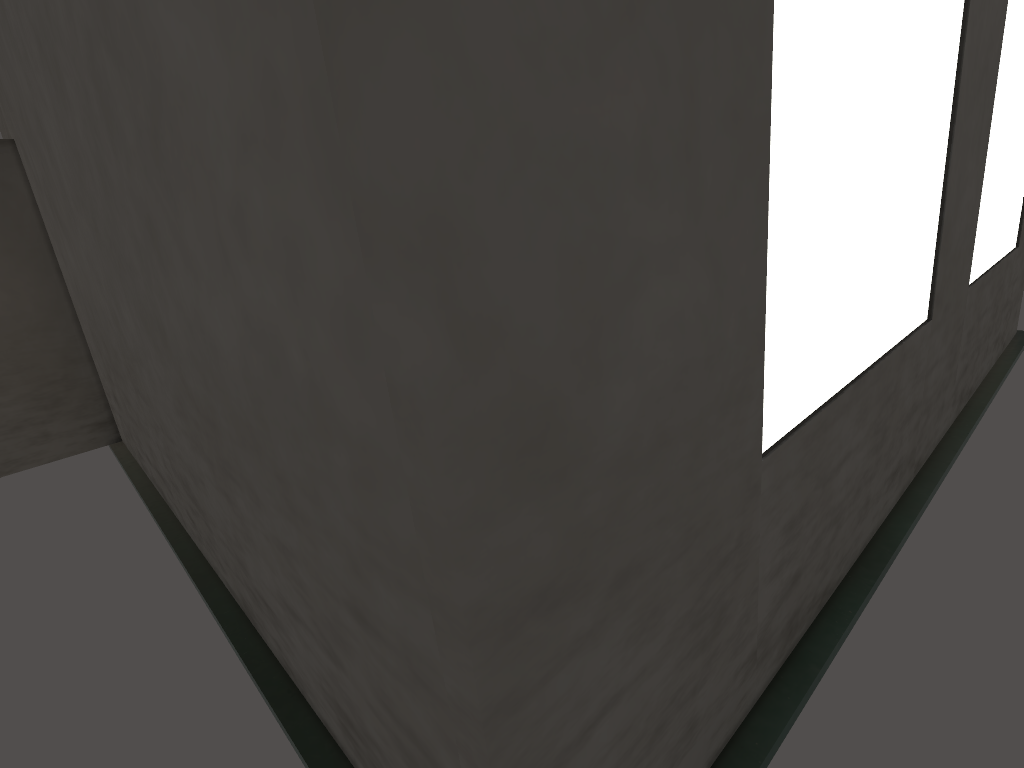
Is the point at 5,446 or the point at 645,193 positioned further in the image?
the point at 5,446

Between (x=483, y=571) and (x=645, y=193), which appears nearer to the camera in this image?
(x=483, y=571)

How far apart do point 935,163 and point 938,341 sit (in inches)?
36.74

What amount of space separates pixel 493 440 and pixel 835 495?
1.712 m

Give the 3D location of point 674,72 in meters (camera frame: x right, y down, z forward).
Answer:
(0.286, -0.548, 0.966)

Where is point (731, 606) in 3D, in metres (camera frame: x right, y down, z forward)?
(0.598, 0.606, 1.497)

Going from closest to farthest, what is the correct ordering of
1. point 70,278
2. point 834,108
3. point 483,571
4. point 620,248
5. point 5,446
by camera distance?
point 483,571 < point 620,248 < point 834,108 < point 70,278 < point 5,446

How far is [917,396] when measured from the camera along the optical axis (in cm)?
264.0

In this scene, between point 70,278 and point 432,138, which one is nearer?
point 432,138

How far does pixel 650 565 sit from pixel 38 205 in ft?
17.488

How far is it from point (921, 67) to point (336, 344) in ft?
7.644

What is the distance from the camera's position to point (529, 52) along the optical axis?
0.743 m

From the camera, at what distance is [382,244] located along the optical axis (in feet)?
2.246

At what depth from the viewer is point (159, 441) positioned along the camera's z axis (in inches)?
115.52

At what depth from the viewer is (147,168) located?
1438 millimetres

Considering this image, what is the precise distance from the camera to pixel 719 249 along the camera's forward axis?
1164mm

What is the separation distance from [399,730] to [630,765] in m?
0.528

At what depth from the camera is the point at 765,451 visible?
5.051ft

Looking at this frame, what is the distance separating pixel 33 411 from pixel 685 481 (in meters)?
5.380

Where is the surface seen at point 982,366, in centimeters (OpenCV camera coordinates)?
(332.7, -12.4, 388.5)

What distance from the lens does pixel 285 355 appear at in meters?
1.068

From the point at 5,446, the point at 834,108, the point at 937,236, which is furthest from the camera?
the point at 5,446

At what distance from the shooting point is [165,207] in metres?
1.418
